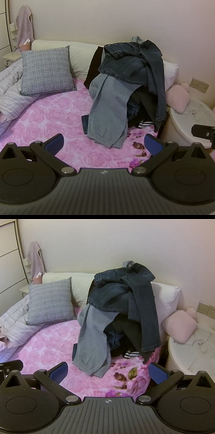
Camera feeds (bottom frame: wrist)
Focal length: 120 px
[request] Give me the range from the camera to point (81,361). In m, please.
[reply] ~0.608 meters
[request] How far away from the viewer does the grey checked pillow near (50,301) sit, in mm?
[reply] ~905 millimeters
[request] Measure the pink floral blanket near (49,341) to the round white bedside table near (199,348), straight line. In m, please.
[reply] ~1.019 meters
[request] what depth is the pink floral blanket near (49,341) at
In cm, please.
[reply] ~82.9 centimeters
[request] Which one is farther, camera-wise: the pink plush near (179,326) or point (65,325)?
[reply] point (65,325)
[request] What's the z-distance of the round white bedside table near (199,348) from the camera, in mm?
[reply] ~586 millimeters
